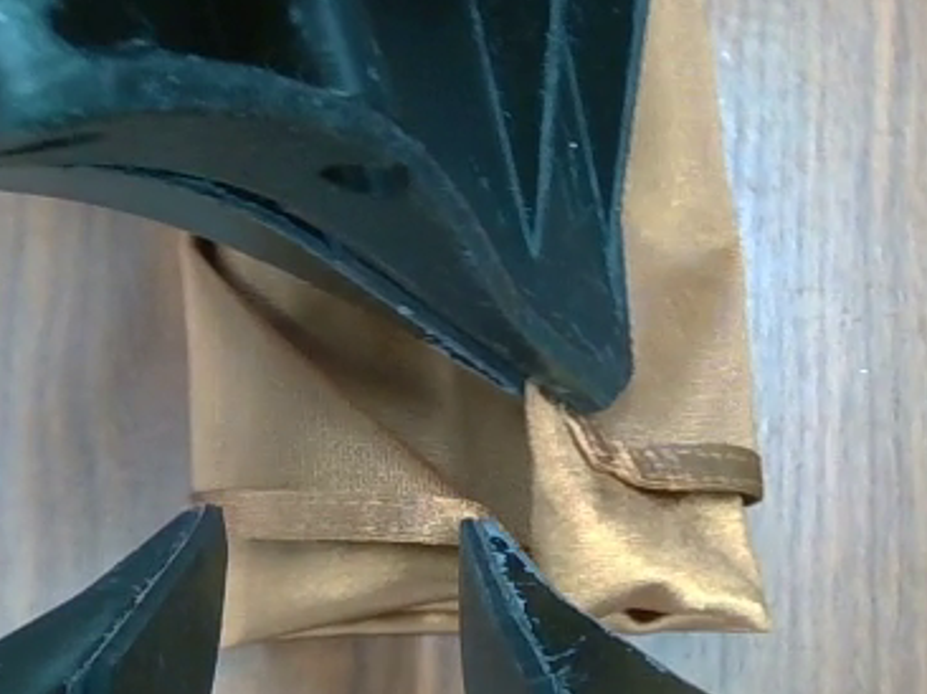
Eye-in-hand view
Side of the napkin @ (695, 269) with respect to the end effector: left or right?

right

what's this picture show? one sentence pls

Dark gripper parts are over a folded piece of golden-brown fabric lying on a wood-grain surface.

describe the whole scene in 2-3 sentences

A shiny golden-brown cloth with hemmed edges lies folded on a wood-grain surface. A large dark, scuffed gripper part reaches over it from the top, and two dark pointed tips come in from the bottom edge. Part of the cloth is bunched and creased near the tip of the upper part.

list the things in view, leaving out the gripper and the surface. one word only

Cloth

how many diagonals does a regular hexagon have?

A regular hexagon has nine diagonals.

